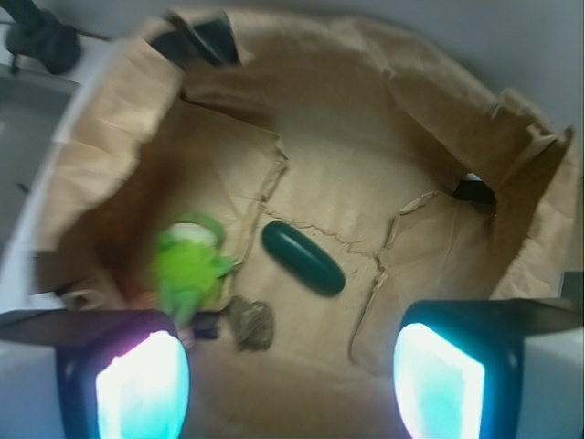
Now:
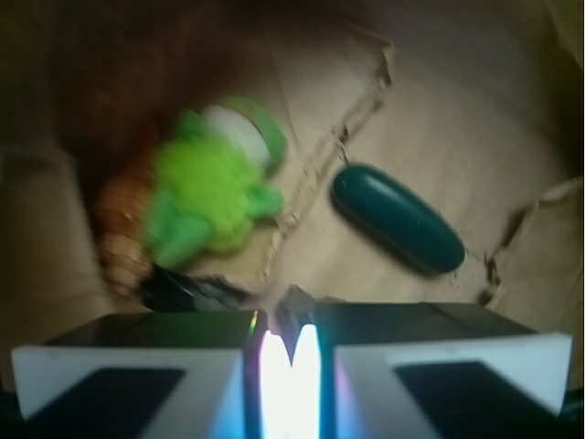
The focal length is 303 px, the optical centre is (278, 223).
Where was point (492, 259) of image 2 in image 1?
[377, 256]
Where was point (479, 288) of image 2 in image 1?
[373, 276]
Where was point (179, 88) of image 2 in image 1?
[152, 190]
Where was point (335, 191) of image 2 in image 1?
[263, 238]
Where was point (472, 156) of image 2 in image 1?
[355, 189]
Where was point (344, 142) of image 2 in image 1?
[265, 201]
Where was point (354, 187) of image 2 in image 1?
[272, 238]
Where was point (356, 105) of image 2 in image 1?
[269, 175]
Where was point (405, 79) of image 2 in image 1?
[300, 146]
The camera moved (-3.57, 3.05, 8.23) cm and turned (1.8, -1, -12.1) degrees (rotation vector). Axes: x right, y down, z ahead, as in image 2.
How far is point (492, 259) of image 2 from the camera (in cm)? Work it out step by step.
Same point in image 1: (377, 256)
Lens distortion: too large to triangulate
Depth ~ 15.1 cm
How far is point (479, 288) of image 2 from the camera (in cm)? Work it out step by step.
Same point in image 1: (373, 276)
Lens distortion: too large to triangulate
Depth ~ 14.9 cm
